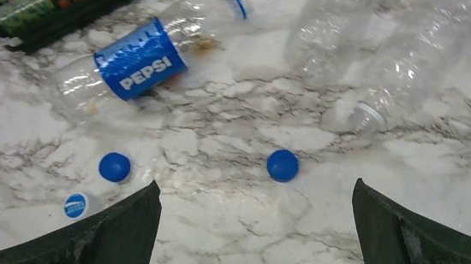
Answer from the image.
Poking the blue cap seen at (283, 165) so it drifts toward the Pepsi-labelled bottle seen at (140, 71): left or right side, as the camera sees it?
right
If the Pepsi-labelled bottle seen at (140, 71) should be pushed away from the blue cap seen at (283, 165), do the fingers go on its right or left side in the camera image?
right
